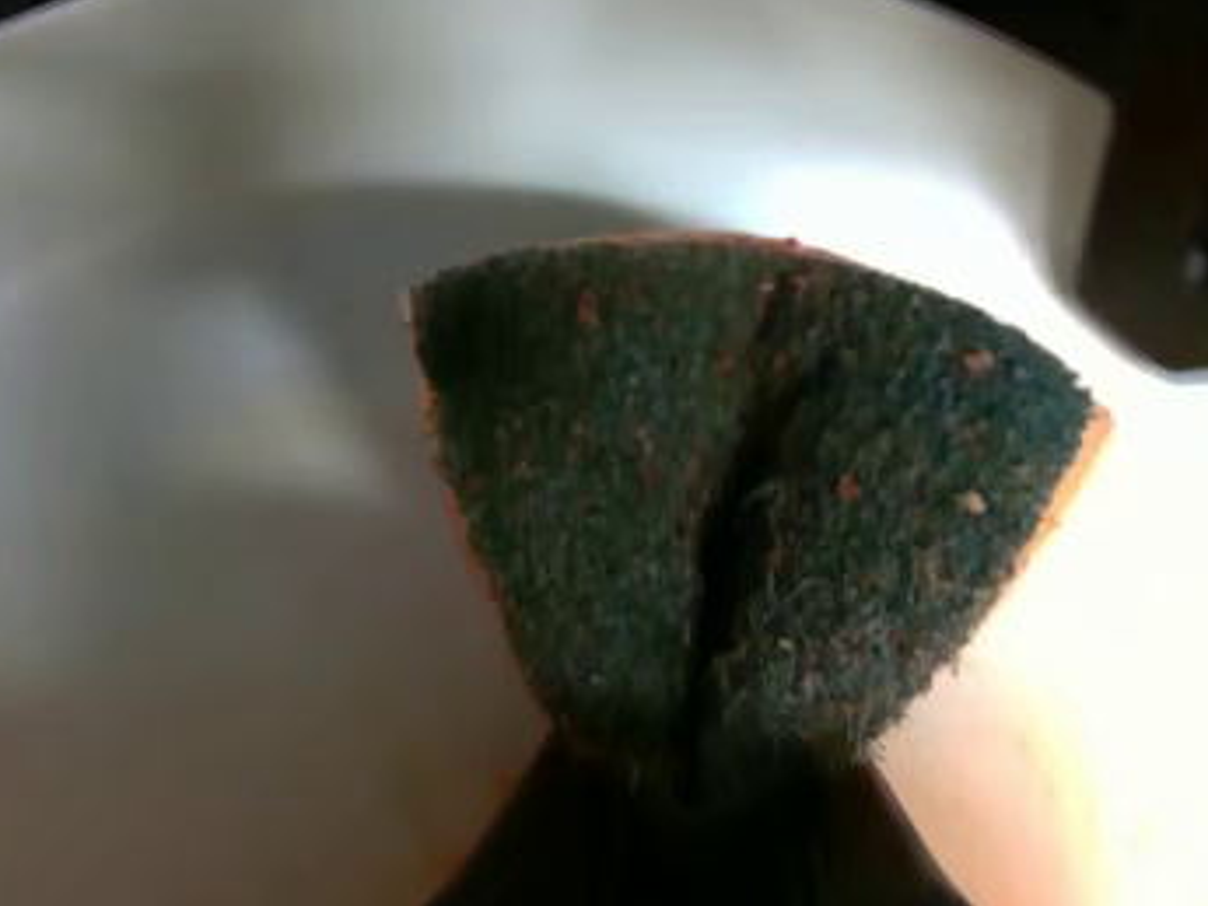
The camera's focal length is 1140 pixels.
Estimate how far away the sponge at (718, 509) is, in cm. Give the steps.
Physical size ~ 4.4 cm
Endpoints: (472, 555), (1078, 443)
Size in the image = sqrt((1078 - 472)**2 + (555 - 443)**2) = 616 px
Distance = focal length * physical size / size in the image = 1140 * 4.4 / 616 = 8.1 cm
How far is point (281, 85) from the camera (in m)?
0.11
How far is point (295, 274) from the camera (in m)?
0.11
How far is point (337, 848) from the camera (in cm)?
9.6
